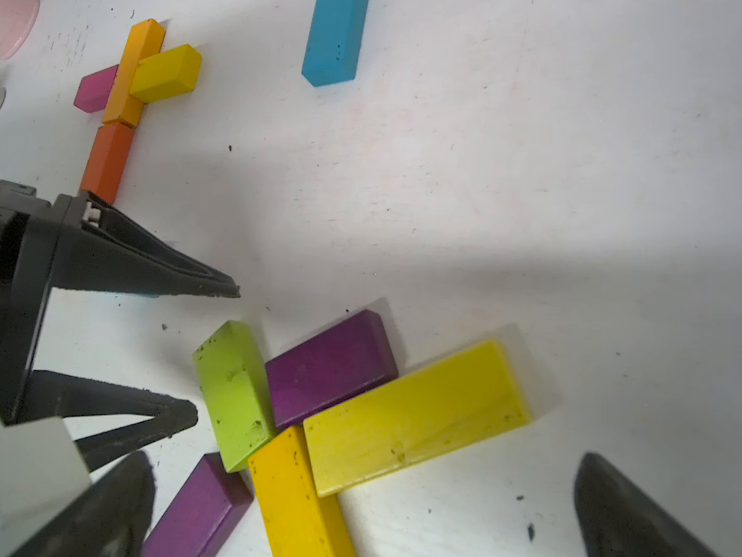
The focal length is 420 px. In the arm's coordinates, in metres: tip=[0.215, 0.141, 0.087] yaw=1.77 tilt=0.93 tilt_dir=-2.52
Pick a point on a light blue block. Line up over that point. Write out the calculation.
Light blue block: at (340, 9)
Where the gripper would land: (448, 449)
Error right in the picture ≈ -0.047 m
Error up in the picture ≈ 0.215 m
Picture right, in the arm's axes = (cos(yaw), sin(yaw)) = (cos(1.77), sin(1.77)) = (-0.198, 0.980)
Picture up, in the arm's axes = (-sin(yaw), cos(yaw)) = (-0.980, -0.198)
Move = error right × picture right + error up × picture up = -0.047 × (-0.198, 0.980) + 0.215 × (-0.980, -0.198) = (-0.201, -0.089) m
New position = tip + move = (0.215, 0.141) + (-0.201, -0.089) = (0.014, 0.052) m
Distance to move = √((-0.201)² + (-0.089)²) = 0.220 m
Lined up before the move (within 0.02 m)? 0.220 ≥ 0.02, so no
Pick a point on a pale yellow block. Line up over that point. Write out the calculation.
Pale yellow block: at (449, 406)
Where the gripper would land: (448, 449)
Error right in the picture ≈ 0.001 m
Error up in the picture ≈ 0.014 m
Picture right, in the arm's axes = (cos(yaw), sin(yaw)) = (cos(1.77), sin(1.77)) = (-0.198, 0.980)
Picture up, in the arm's axes = (-sin(yaw), cos(yaw)) = (-0.980, -0.198)
Move = error right × picture right + error up × picture up = 0.001 × (-0.198, 0.980) + 0.014 × (-0.980, -0.198) = (-0.014, -0.002) m
New position = tip + move = (0.215, 0.141) + (-0.014, -0.002) = (0.201, 0.139) m
Distance to move = √((-0.014)² + (-0.002)²) = 0.014 m
Lined up before the move (within 0.02 m)? 0.014 < 0.02, so yes
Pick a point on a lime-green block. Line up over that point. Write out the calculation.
Lime-green block: at (228, 359)
Where the gripper would land: (448, 449)
Error right in the picture ≈ -0.111 m
Error up in the picture ≈ 0.034 m
Picture right, in the arm's axes = (cos(yaw), sin(yaw)) = (cos(1.77), sin(1.77)) = (-0.198, 0.980)
Picture up, in the arm's axes = (-sin(yaw), cos(yaw)) = (-0.980, -0.198)
Move = error right × picture right + error up × picture up = -0.111 × (-0.198, 0.980) + 0.034 × (-0.980, -0.198) = (-0.011, -0.116) m
New position = tip + move = (0.215, 0.141) + (-0.011, -0.116) = (0.204, 0.025) m
Distance to move = √((-0.011)² + (-0.116)²) = 0.117 m
Lined up before the move (within 0.02 m)? 0.117 ≥ 0.02, so no
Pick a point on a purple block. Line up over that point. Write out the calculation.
Purple block: at (198, 521)
Where the gripper would land: (448, 449)
Error right in the picture ≈ -0.123 m
Error up in the picture ≈ -0.034 m
Picture right, in the arm's axes = (cos(yaw), sin(yaw)) = (cos(1.77), sin(1.77)) = (-0.198, 0.980)
Picture up, in the arm's axes = (-sin(yaw), cos(yaw)) = (-0.980, -0.198)
Move = error right × picture right + error up × picture up = -0.123 × (-0.198, 0.980) + (-0.034) × (-0.980, -0.198) = (0.058, -0.114) m
New position = tip + move = (0.215, 0.141) + (0.058, -0.114) = (0.273, 0.027) m
Distance to move = √(0.058² + (-0.114)²) = 0.128 m
Lined up before the move (within 0.02 m)? 0.128 ≥ 0.02, so no
